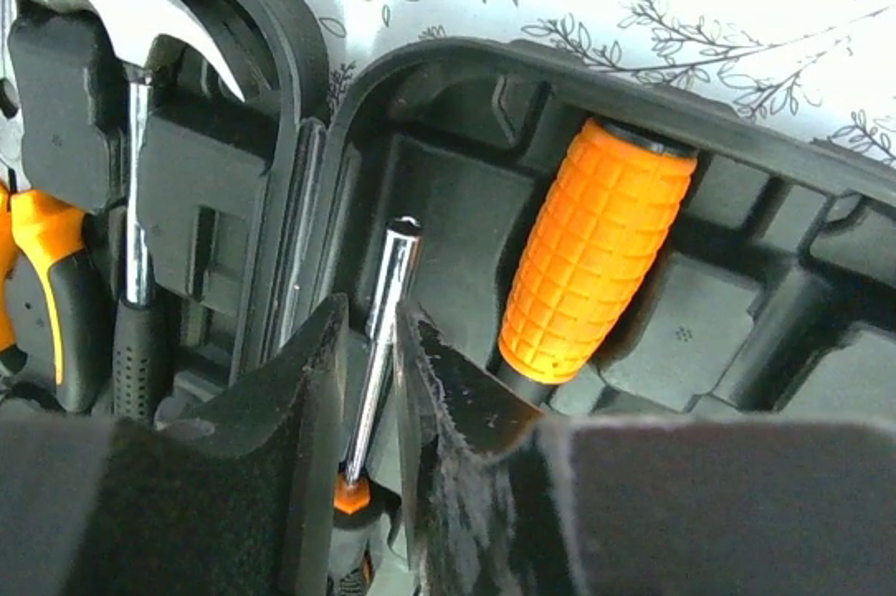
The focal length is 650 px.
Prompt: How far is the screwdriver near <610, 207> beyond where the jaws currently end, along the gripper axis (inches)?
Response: 0.2 inches

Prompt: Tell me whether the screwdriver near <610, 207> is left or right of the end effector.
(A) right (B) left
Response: A

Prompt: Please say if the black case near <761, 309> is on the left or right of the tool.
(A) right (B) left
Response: A

